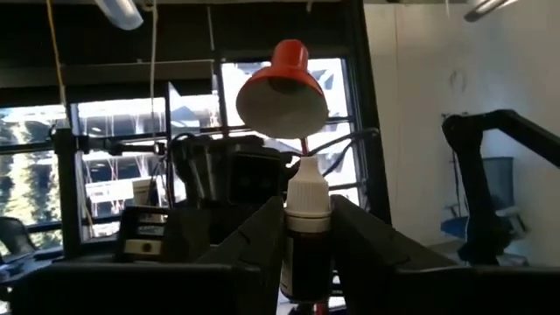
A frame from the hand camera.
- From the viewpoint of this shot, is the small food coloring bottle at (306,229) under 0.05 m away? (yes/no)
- No
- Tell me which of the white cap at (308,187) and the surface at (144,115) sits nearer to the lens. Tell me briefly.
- Closer: the white cap at (308,187)
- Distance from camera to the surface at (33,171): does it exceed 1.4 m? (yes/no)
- Yes
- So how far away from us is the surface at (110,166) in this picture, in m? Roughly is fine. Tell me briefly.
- Looks like 2.5 m.
